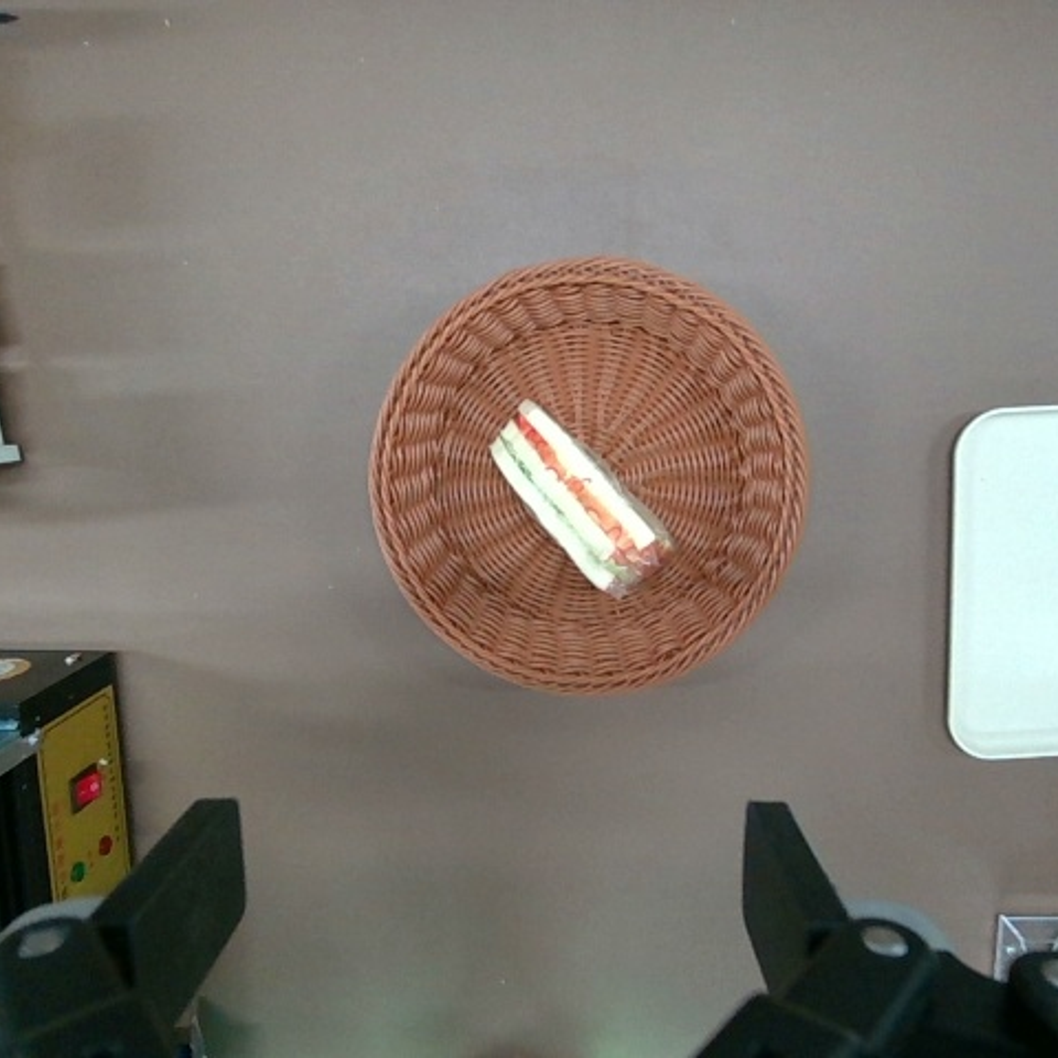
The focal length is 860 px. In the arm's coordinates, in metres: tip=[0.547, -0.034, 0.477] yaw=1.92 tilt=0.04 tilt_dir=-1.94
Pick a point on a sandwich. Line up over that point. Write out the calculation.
Sandwich: at (583, 494)
Where the gripper would land: (559, 542)
Gap right in the picture ≈ 0.015 m
Gap up in the picture ≈ 0.029 m
Picture right, in the arm's axes = (cos(yaw), sin(yaw)) = (cos(1.92), sin(1.92)) = (-0.342, 0.940)
Picture up, in the arm's axes = (-sin(yaw), cos(yaw)) = (-0.940, -0.342)
Move = gap right · picture right + gap up · picture up = 0.015 · (-0.342, 0.940) + 0.029 · (-0.940, -0.342) = (-0.032, 0.004) m
Target = tip + move = (0.547, -0.034) + (-0.032, 0.004) = (0.515, -0.030) m
Length of the move = √((-0.032)² + 0.004²) = 0.032 m
Lined up before the move (within 0.02 m)? 0.032 ≥ 0.02, so no
